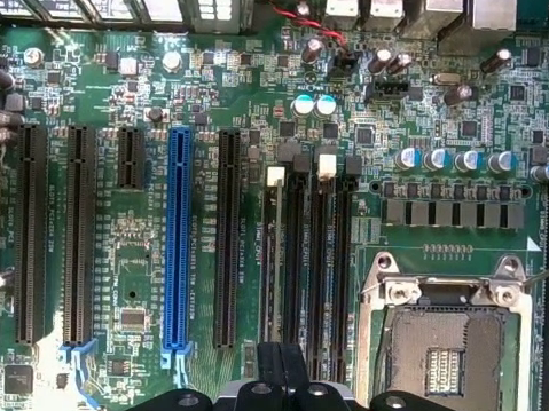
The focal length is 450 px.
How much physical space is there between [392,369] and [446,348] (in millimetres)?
25

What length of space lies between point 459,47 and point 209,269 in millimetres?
141

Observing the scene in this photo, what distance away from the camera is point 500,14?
17.3 cm

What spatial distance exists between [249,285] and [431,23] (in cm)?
12.9

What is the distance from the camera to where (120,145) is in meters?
0.181

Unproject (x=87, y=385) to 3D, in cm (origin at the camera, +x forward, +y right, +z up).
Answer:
(18.5, -8.0, -7.7)

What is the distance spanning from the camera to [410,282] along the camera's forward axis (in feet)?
0.638

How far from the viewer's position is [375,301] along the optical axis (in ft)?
0.637

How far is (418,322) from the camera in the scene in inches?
7.71

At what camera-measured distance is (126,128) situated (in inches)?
7.09

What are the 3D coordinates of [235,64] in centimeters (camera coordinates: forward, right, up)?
(19.3, -1.7, 6.0)

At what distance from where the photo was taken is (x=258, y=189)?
0.192 m

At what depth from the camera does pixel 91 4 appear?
0.556 feet

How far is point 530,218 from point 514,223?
0.041 feet

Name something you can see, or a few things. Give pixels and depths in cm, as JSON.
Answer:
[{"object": "empty processor socket", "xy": [446, 353], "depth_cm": 19.7}]
